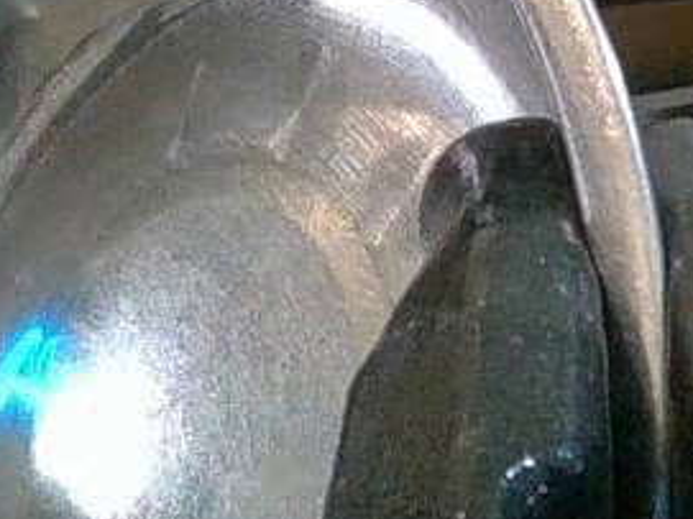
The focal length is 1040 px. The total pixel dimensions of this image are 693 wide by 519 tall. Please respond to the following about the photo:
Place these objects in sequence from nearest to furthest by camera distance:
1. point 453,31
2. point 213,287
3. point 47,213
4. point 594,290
point 594,290, point 453,31, point 213,287, point 47,213

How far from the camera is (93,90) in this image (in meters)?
0.174

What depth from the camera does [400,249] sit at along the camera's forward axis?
12.9 centimetres

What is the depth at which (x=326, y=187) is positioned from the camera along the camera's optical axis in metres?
0.141

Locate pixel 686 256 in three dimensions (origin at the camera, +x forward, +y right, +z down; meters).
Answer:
(0.070, 0.023, 0.000)

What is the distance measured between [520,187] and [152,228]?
3.75 inches

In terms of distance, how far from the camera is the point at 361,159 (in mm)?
137

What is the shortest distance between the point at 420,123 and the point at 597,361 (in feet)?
0.227

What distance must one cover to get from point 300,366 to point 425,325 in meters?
0.069

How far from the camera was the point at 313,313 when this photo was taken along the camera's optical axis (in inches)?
5.43

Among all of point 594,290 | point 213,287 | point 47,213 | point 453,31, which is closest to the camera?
point 594,290

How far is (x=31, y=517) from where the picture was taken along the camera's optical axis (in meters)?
0.168

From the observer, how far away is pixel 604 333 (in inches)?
2.69

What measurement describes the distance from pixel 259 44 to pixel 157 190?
0.095ft

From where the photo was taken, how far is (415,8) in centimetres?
13.0

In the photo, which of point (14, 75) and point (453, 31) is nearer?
point (453, 31)

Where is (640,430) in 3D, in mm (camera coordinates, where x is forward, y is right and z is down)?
(68, 19, 11)

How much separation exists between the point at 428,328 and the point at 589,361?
0.011 m

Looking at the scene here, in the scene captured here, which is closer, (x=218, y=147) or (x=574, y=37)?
(x=574, y=37)

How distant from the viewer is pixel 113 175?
17.1 cm

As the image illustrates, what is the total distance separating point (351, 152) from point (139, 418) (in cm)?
5.0

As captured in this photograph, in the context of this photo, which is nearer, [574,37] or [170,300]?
[574,37]

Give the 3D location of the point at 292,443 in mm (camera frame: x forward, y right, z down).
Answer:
(135, -6, 22)
